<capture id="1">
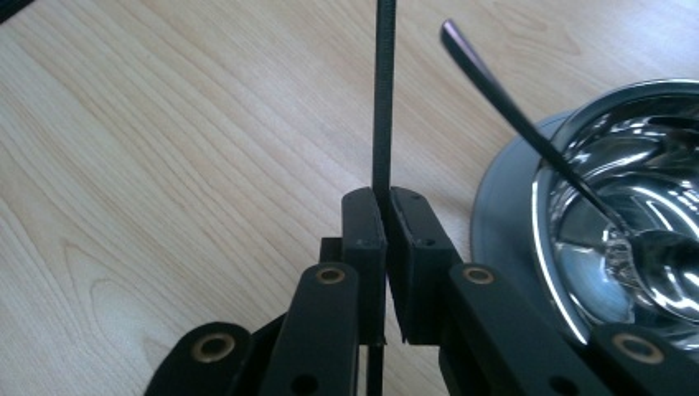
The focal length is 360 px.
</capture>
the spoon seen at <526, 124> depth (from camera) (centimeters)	12.9
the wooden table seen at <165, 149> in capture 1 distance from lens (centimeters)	20.6
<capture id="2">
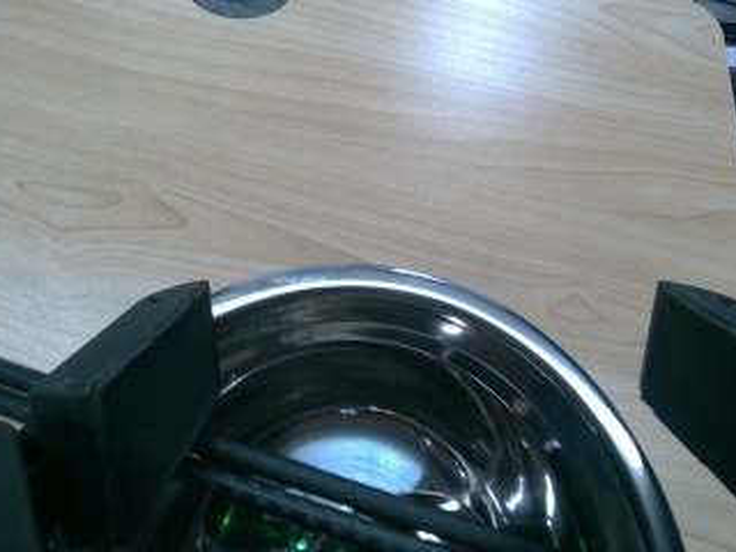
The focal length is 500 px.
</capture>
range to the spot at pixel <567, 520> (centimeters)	12.0
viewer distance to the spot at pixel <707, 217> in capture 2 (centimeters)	20.6
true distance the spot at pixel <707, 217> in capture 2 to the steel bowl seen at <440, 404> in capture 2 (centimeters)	15.4
